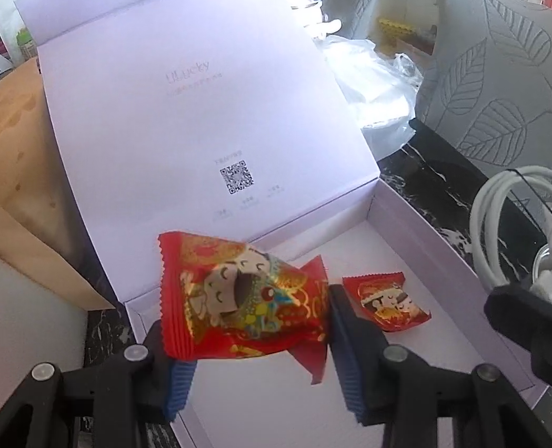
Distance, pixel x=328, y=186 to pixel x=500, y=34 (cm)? 39.0
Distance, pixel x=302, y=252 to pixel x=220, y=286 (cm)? 18.4
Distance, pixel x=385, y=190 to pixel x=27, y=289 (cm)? 30.2
